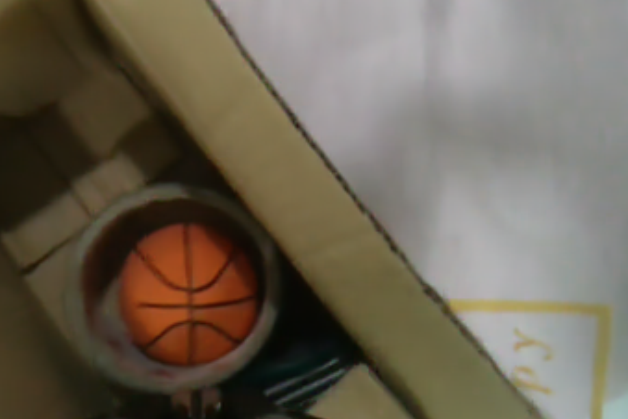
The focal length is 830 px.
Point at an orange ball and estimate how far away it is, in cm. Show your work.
Pixel: (188, 279)
Endpoints: (189, 223), (189, 364)
Apparent span = 364 − 223 = 141 px
Actual span ≈ 5.6 cm
Distance = focal length × actual span / apparent span = 830 × 5.6 / 141 = 33.0 cm
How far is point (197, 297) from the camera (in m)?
0.33
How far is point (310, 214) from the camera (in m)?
0.22
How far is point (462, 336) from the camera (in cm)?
19.9
